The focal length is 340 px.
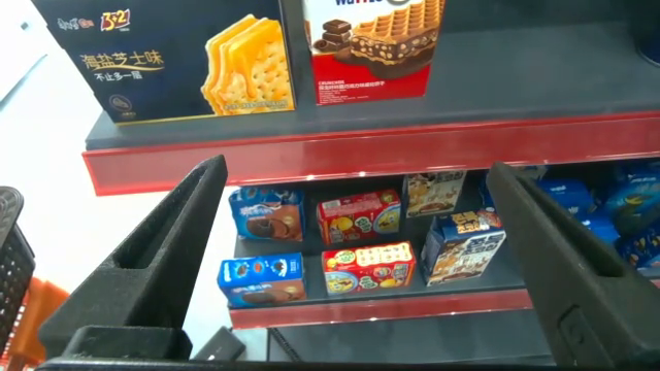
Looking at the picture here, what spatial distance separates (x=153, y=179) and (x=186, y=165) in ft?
0.112

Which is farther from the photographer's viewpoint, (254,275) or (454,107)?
(254,275)

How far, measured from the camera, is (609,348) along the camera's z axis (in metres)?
0.071

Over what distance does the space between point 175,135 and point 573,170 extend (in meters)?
0.684

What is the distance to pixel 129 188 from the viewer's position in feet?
0.971

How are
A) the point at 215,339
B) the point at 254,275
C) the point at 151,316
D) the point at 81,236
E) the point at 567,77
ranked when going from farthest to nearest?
the point at 81,236, the point at 215,339, the point at 254,275, the point at 567,77, the point at 151,316

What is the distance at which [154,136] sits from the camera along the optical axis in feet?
0.933

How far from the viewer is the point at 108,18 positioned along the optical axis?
8.96 inches

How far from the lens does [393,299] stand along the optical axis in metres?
0.588

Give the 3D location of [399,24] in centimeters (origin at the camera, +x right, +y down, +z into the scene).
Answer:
(5.0, -12.1, 24.5)

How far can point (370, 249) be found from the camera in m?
0.565

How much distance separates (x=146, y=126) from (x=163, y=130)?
17mm

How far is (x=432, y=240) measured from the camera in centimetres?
53.1

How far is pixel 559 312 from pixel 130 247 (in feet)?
0.364

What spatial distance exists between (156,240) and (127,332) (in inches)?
1.16

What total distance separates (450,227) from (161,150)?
390mm

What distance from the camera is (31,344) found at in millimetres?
322

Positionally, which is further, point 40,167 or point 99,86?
point 40,167

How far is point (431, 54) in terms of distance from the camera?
268 mm

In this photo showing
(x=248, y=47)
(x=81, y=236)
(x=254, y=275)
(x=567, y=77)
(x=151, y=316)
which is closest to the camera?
(x=151, y=316)

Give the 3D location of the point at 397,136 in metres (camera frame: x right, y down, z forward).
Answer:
(0.055, -0.045, 0.279)

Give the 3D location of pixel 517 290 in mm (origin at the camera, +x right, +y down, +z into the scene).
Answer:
(323, 172, 588)
